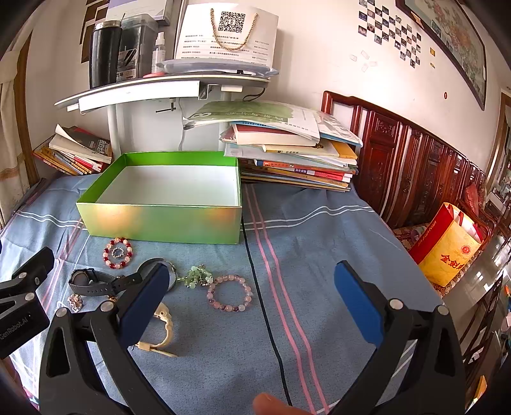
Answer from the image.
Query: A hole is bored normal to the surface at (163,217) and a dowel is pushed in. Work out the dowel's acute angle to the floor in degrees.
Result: 1
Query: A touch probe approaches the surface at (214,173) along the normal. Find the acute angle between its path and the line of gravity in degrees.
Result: 63
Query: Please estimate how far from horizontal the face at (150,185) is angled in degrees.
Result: 2
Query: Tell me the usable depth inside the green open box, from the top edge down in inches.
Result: 2.6
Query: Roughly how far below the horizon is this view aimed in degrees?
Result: 36
